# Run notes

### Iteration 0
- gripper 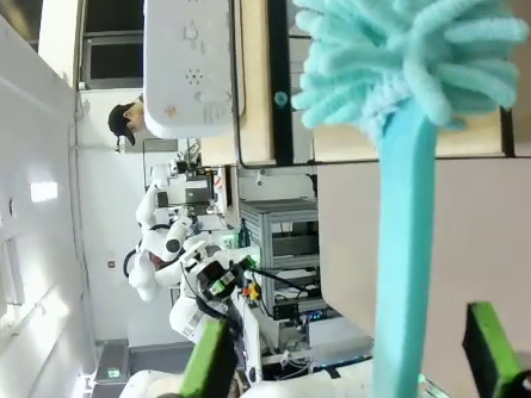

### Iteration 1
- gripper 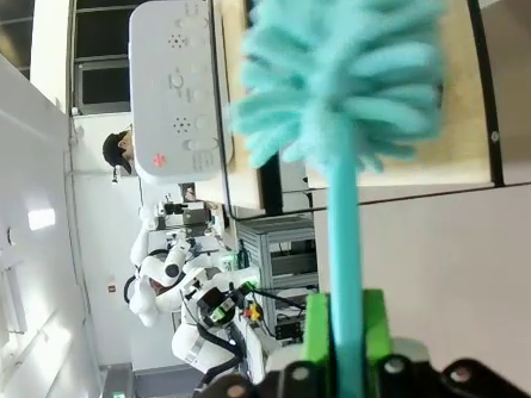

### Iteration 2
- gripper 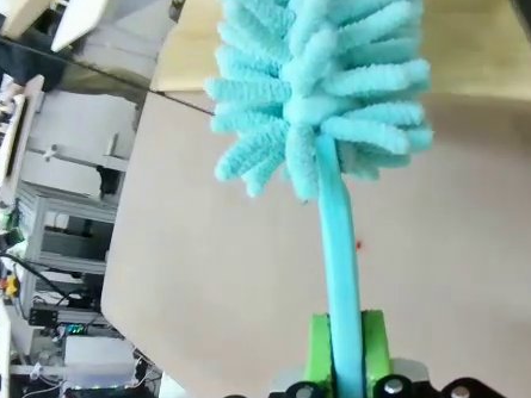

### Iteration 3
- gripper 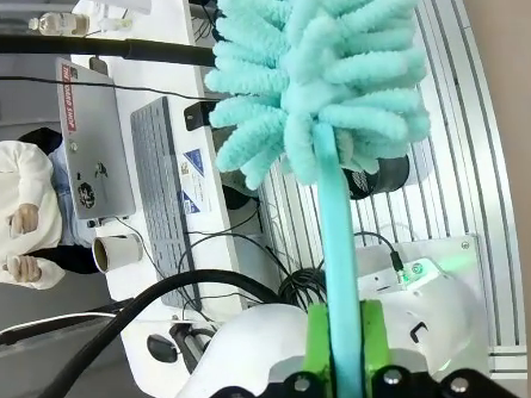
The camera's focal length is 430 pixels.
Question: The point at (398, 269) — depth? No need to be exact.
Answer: 2 feet

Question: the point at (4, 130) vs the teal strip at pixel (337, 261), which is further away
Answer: the point at (4, 130)

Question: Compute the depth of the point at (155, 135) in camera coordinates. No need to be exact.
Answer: 3 feet

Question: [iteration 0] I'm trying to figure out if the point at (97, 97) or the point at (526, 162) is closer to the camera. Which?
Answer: the point at (526, 162)

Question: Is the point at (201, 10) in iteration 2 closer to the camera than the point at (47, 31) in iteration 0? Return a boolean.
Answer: true

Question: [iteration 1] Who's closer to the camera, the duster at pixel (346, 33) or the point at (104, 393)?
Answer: the duster at pixel (346, 33)

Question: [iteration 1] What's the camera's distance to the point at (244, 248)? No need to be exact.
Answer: 8 feet

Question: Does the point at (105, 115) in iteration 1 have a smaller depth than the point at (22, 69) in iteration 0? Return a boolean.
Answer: false

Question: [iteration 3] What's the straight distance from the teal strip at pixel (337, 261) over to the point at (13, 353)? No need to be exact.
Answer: 7 feet

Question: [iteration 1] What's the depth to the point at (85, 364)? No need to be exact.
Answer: 15 feet

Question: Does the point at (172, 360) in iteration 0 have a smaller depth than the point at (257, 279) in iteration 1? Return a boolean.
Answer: false

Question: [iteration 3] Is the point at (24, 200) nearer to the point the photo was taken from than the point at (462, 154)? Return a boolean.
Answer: false

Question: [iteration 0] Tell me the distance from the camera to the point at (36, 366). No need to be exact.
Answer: 10 feet

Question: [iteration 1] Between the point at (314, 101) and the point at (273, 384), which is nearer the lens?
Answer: the point at (273, 384)

